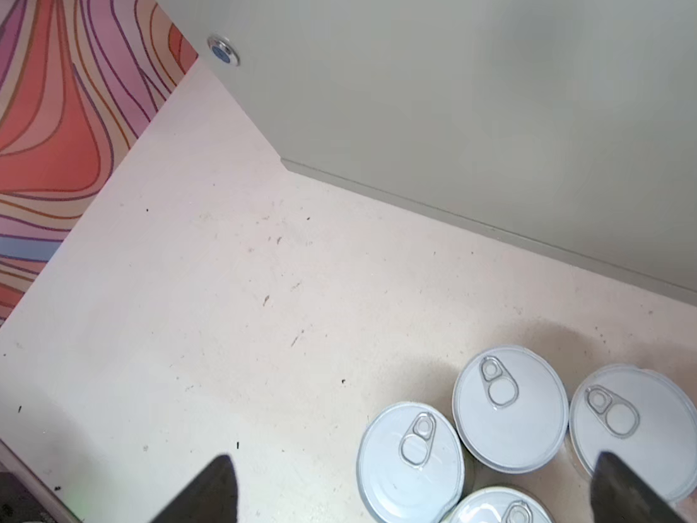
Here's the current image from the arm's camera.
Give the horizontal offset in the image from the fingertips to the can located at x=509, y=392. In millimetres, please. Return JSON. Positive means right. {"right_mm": 72}
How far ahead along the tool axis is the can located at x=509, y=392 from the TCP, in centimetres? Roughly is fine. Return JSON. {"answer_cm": 15}
